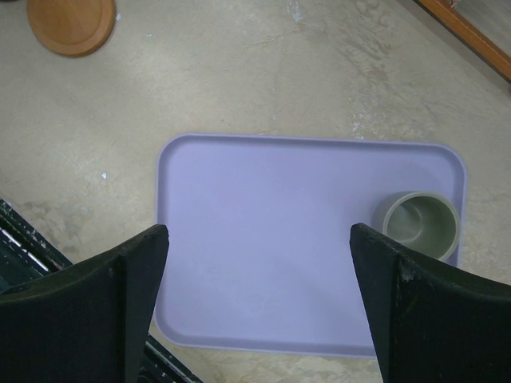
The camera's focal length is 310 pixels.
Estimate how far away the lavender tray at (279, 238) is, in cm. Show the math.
True size ≈ 22.4 cm
Opposite edges: (303, 353), (313, 138)
Size in pixels = √((313 − 303)² + (353 − 138)²) = 215 px
Depth = focal length × true size ÷ size in pixels = 310 × 22.4 ÷ 215 = 32.3 cm
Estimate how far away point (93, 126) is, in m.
0.329
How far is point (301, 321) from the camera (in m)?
0.331
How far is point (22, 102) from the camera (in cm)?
33.0
